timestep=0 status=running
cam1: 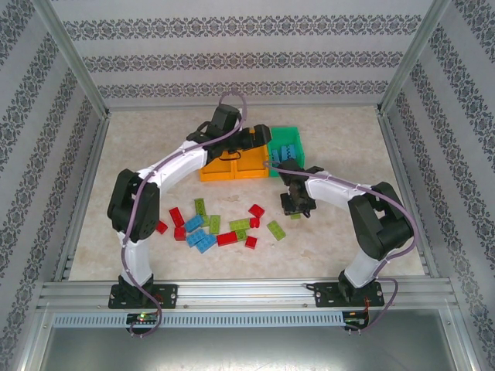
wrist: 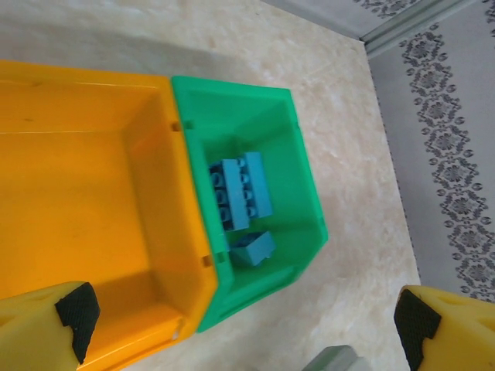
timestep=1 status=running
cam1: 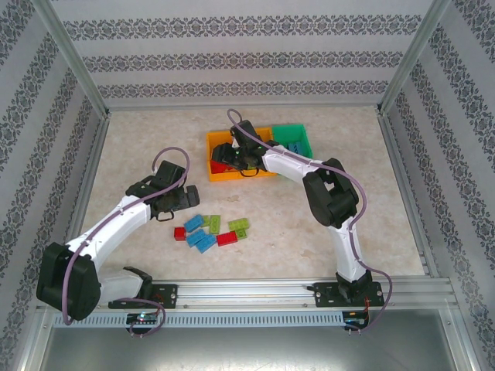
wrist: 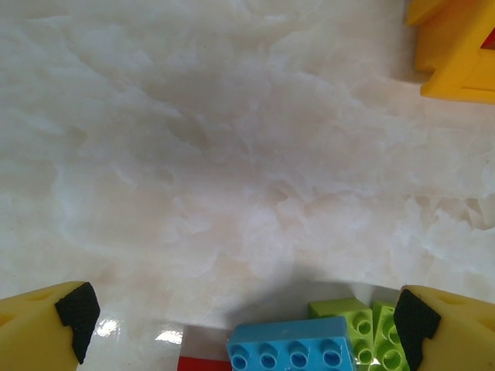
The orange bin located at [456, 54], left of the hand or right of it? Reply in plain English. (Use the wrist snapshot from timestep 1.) To bring the tool in line with the orange bin located at [456, 54], nudge it right.
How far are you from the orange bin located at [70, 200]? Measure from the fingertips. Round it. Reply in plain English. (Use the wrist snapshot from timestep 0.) Measured from the fingertips, the orange bin located at [70, 200] is 7in away.
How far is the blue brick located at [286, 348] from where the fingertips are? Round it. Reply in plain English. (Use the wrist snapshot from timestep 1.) Straight-line range from the fingertips to the blue brick located at [286, 348]: 3in.
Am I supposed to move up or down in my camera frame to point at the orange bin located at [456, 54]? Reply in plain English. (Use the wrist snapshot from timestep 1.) To line up on the orange bin located at [456, 54], the camera view shows the gripper should go up.
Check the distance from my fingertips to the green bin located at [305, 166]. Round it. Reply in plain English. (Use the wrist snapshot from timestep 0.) The distance from the fingertips to the green bin located at [305, 166] is 8in.
